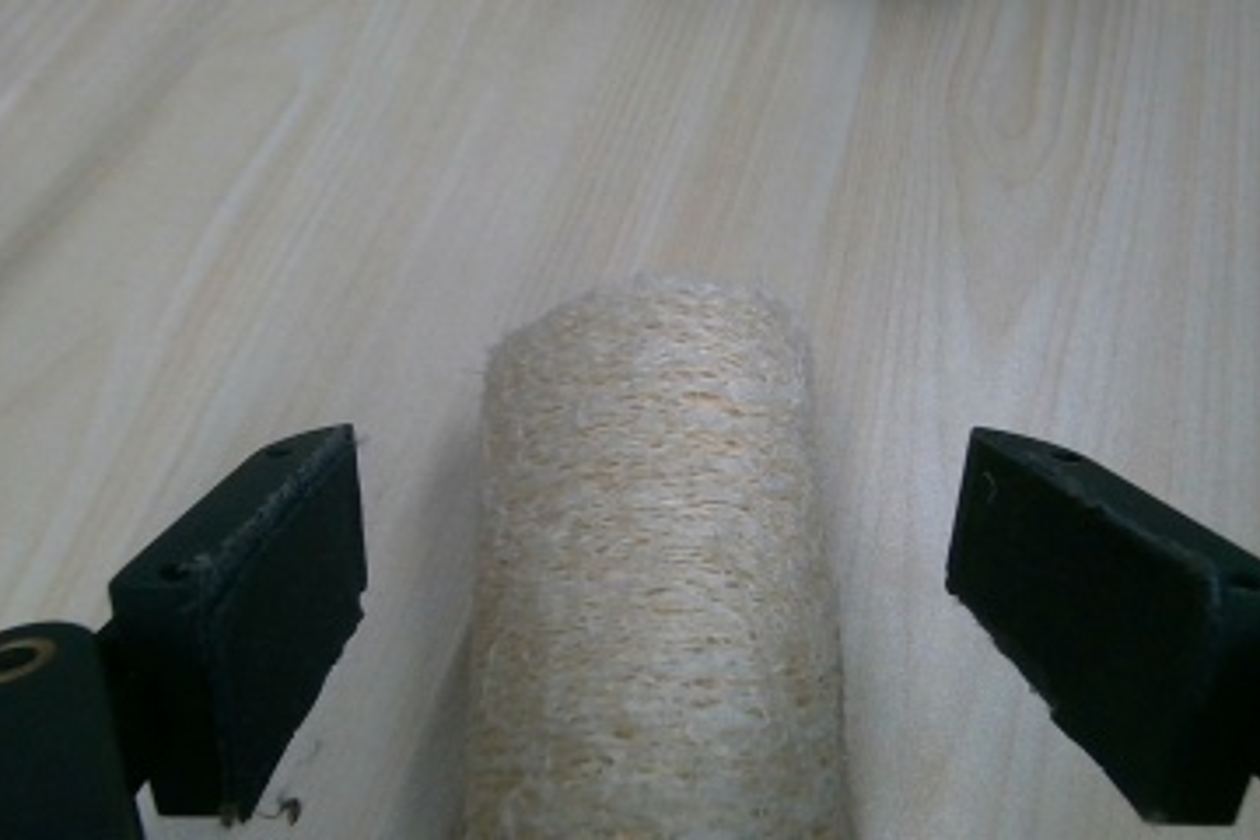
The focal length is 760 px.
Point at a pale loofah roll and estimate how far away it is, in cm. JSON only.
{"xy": [656, 712], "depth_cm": 7.8}
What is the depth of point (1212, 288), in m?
0.153
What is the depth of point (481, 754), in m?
0.088
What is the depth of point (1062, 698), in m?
0.077
